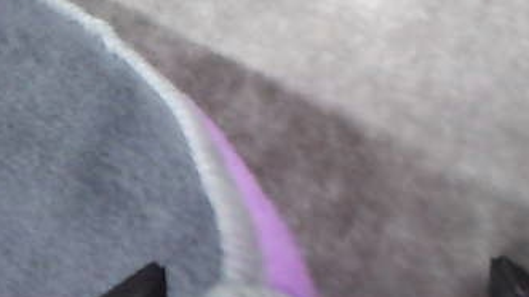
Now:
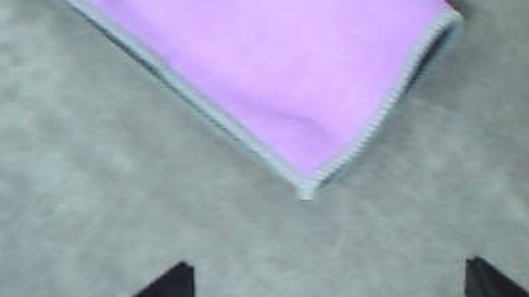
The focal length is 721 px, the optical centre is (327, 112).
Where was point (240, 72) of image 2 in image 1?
out of view
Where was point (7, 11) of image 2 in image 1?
out of view
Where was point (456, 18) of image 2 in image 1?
out of view
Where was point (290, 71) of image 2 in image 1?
out of view
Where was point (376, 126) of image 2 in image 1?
out of view
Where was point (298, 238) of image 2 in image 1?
out of view
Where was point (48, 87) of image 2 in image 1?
out of view
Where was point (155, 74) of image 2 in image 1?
out of view
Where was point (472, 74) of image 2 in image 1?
out of view
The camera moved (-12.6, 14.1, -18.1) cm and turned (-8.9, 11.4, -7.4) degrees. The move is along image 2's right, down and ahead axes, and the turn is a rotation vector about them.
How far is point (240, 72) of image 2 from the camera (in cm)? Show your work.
Match in image 1: out of view, so can't triangulate
Depth: about 34.7 cm
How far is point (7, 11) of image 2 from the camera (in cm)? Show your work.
Match in image 1: out of view, so can't triangulate
Depth: about 40.6 cm
